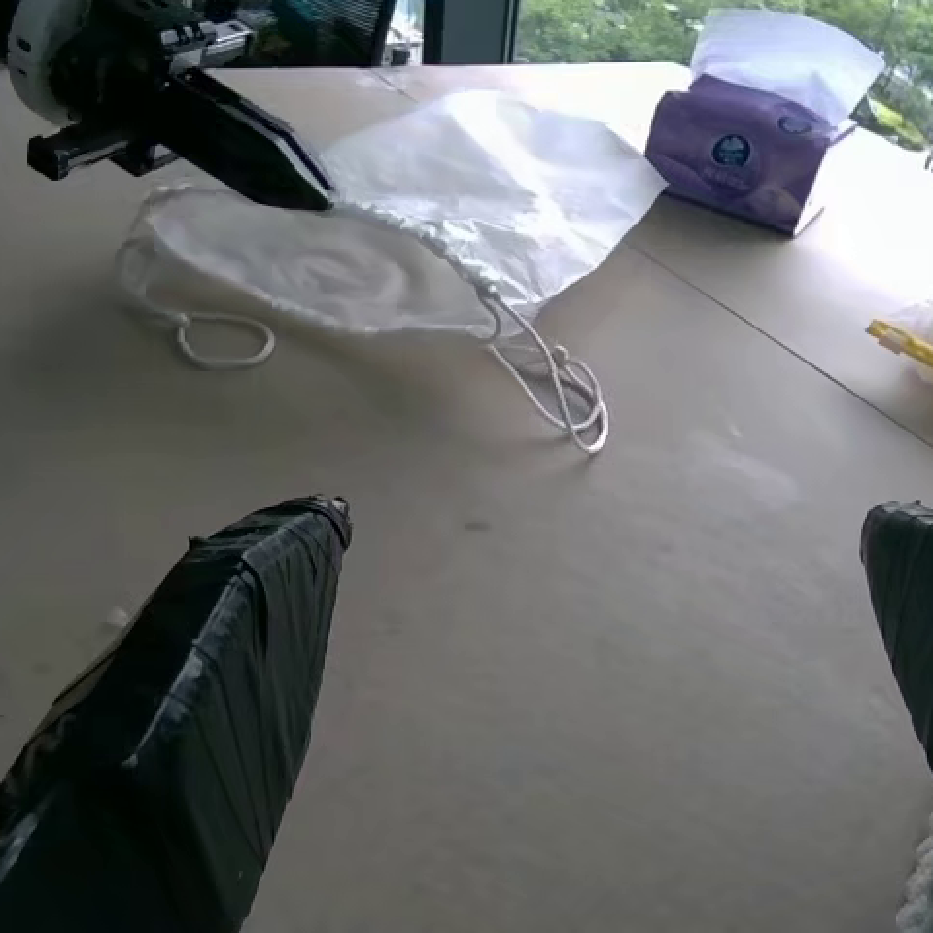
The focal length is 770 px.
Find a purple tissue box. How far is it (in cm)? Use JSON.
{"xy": [741, 150], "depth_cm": 49.0}
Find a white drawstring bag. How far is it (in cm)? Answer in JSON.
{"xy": [481, 185], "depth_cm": 39.5}
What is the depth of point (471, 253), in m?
0.322
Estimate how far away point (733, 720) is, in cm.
21.2
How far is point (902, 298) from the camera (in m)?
0.453
